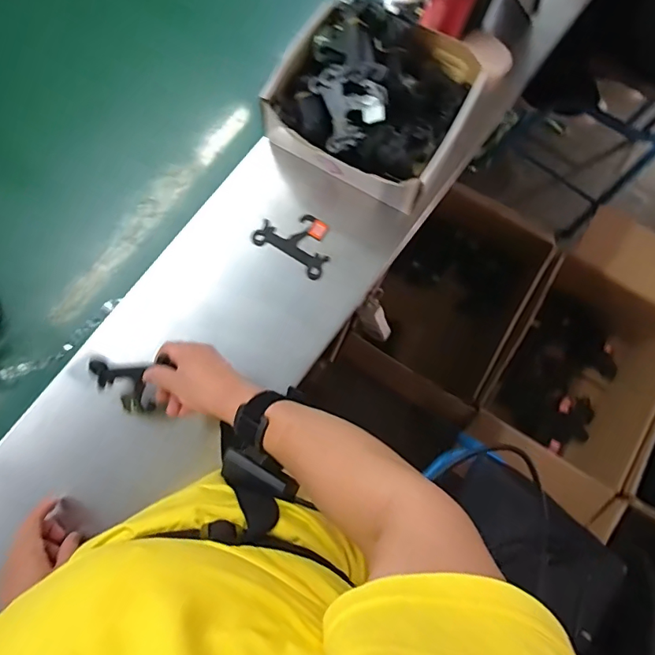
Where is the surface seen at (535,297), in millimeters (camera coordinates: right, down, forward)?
(462, -74, 1116)

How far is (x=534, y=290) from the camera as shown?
112.0 centimetres

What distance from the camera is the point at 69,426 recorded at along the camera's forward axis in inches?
22.16

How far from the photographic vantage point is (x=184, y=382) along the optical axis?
47.4 centimetres

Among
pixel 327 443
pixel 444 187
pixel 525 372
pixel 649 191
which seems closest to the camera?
pixel 327 443

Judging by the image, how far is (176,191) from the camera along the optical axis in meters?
1.22

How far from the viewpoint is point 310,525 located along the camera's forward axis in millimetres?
399

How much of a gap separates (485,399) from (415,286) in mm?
366

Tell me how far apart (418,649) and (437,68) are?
0.60 m

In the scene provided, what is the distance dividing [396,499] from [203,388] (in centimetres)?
23.0

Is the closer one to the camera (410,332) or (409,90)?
(409,90)

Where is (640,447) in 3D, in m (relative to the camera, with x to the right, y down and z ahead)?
(0.643, 0.241, 1.075)

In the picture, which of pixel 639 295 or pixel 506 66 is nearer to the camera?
pixel 506 66

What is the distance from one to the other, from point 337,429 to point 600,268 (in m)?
1.05

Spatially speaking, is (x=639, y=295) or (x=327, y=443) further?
(x=639, y=295)

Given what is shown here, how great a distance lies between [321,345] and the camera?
1.923 ft

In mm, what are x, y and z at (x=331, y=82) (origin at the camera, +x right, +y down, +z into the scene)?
(3, -303, 563)

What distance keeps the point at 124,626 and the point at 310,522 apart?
226 mm

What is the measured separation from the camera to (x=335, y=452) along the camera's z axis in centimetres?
34.7

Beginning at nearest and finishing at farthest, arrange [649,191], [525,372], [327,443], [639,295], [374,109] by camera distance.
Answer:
[327,443]
[374,109]
[639,295]
[525,372]
[649,191]

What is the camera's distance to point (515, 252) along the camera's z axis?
120.4 cm

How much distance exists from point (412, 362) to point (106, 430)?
89.5 centimetres

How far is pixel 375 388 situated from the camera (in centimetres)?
110.5
